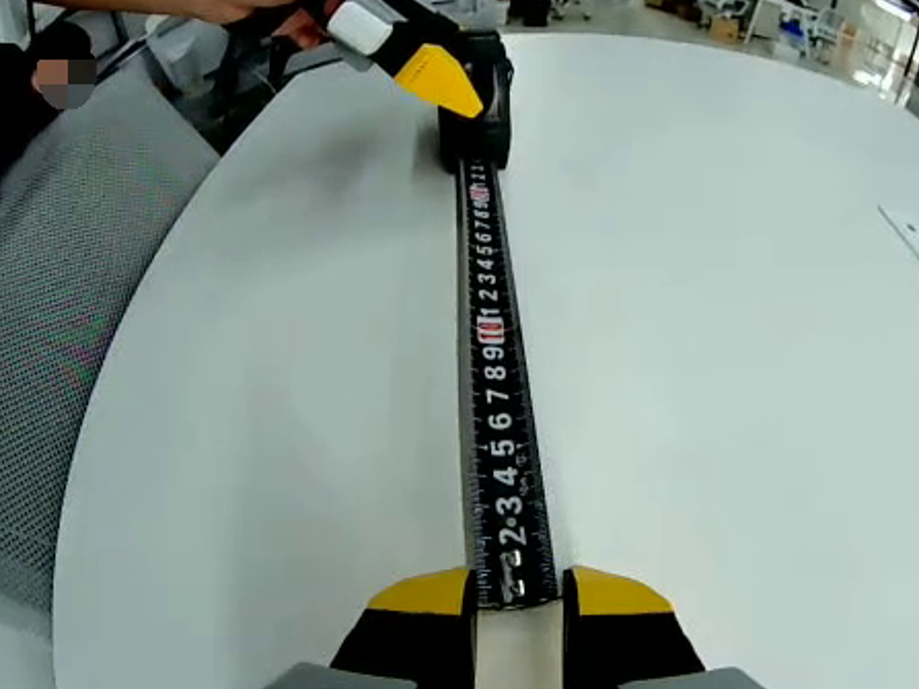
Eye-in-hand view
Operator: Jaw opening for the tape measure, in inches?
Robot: Approx. 0.9 inches.
